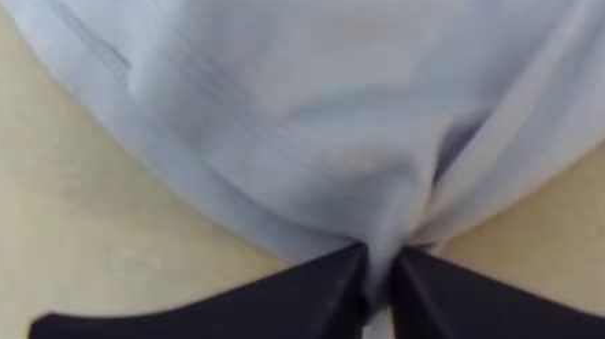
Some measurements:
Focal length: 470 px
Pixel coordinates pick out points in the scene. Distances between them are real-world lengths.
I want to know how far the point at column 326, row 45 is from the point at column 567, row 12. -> 6.3 centimeters
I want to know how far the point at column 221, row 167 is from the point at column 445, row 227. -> 5.8 centimeters
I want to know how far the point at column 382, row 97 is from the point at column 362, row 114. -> 0.6 centimeters
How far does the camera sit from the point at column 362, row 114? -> 11.1 centimeters
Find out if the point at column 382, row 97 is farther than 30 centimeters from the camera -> no
